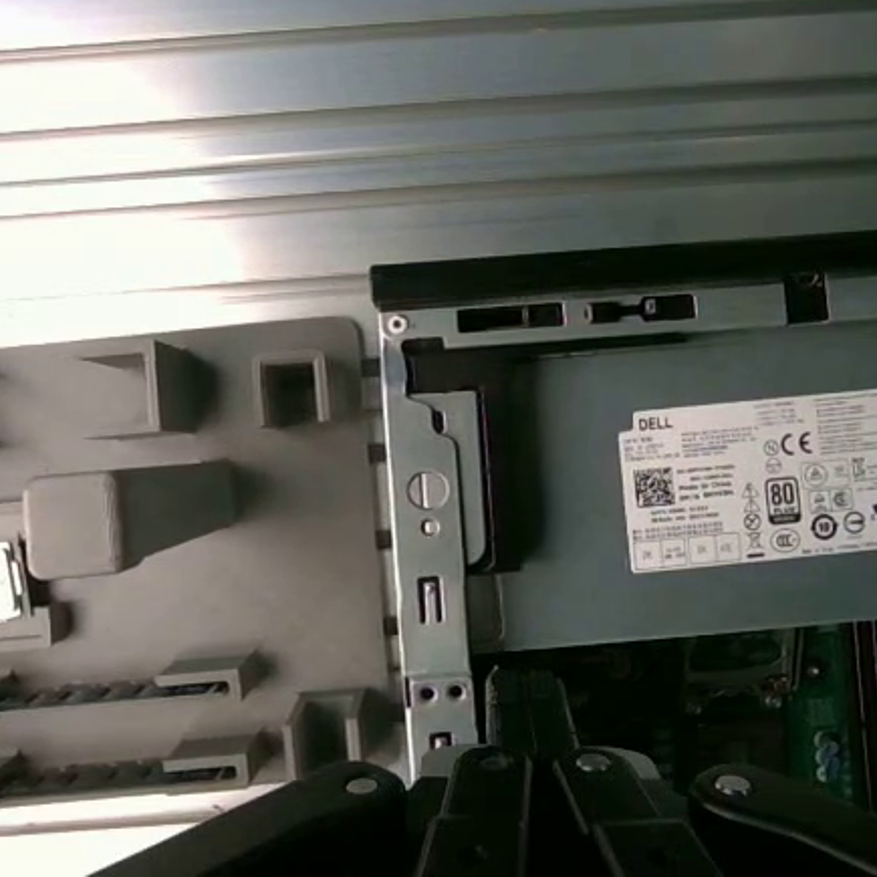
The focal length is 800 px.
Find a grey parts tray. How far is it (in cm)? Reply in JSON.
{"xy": [132, 625], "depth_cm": 35.9}
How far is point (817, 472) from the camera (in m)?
0.211
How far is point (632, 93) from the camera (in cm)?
37.8
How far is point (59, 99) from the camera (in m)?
0.376
